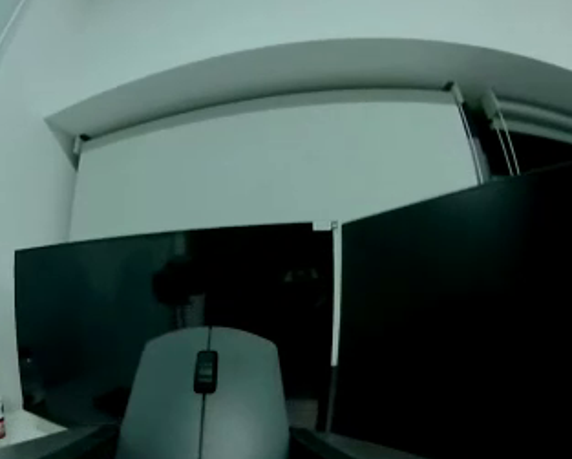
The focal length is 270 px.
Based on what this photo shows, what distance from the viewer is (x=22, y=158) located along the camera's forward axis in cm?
65.1

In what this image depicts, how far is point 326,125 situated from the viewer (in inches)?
31.35

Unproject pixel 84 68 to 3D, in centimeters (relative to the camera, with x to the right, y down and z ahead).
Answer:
(-65.7, -62.7, 79.6)

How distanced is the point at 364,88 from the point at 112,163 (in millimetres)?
825

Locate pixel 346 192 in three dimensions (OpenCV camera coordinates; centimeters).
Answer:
(15.2, -9.3, 73.2)

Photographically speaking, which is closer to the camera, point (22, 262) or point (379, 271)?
point (379, 271)

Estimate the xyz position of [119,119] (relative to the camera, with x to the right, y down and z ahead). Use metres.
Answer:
(-0.546, -0.414, 0.855)

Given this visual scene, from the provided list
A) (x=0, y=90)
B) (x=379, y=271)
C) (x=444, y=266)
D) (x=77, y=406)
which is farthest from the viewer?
(x=0, y=90)

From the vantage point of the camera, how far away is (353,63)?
2.526 ft

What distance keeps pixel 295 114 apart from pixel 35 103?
87.1 centimetres

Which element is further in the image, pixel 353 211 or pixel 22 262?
pixel 353 211

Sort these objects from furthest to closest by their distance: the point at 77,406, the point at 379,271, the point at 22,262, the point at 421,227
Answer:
the point at 22,262
the point at 77,406
the point at 379,271
the point at 421,227

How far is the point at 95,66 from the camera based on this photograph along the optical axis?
2.583ft

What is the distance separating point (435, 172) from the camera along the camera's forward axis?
0.74 meters

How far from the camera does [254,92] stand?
2.780ft

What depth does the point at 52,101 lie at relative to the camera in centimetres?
76.7

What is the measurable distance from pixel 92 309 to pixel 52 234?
0.63m

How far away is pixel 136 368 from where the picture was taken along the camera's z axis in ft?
1.09

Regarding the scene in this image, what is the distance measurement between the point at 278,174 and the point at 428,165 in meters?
0.39

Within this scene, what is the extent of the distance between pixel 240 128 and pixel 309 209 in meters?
0.32

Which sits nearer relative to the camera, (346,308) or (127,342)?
(346,308)

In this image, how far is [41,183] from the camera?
0.72m

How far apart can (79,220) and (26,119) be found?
40.5 centimetres
